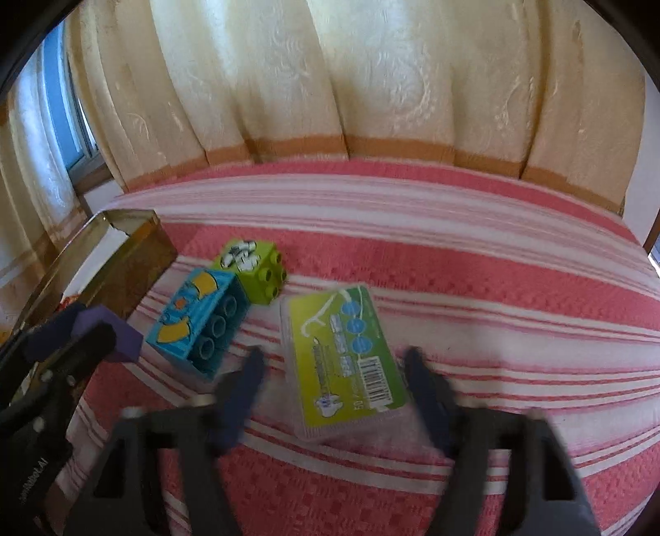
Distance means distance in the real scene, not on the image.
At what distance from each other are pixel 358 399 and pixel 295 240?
5.99 inches

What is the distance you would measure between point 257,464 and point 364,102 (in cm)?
38.0

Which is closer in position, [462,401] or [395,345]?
[462,401]

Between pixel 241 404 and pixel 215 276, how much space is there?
0.310ft

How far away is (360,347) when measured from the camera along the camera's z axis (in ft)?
0.373

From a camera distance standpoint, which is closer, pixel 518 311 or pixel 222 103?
pixel 518 311

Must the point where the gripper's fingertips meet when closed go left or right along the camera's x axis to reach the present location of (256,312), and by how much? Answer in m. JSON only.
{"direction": "left", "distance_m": 0.053}

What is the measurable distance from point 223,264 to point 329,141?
25.6 centimetres

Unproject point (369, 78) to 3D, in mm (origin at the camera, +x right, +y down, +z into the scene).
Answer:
(46, -258, 239)

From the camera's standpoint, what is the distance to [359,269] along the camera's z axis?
0.183m

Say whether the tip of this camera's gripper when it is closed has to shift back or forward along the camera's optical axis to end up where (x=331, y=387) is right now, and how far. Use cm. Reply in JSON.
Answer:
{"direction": "back", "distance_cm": 2.7}

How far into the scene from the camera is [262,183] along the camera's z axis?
30.8 cm

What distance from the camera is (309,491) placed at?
0.294 ft

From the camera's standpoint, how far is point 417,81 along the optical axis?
22.1cm

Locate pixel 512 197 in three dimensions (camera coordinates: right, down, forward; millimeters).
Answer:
(218, -106, 239)

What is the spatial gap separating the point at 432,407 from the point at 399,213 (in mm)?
189

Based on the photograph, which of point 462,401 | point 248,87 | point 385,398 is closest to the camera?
point 462,401

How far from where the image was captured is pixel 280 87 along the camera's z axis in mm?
260

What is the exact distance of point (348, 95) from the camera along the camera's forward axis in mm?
269

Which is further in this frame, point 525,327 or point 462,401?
point 525,327

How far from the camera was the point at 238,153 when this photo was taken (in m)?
0.355

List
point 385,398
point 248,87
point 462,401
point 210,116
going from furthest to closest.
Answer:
point 210,116 → point 248,87 → point 385,398 → point 462,401

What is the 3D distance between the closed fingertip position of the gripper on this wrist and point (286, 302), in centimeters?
3.8

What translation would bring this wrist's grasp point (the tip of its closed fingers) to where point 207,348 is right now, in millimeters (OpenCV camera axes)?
(-74, 1, 2)

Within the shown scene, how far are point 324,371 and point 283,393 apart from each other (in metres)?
0.037

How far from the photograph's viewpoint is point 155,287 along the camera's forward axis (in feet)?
0.643

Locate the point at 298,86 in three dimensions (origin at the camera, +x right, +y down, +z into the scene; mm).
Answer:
(-46, -258, 255)
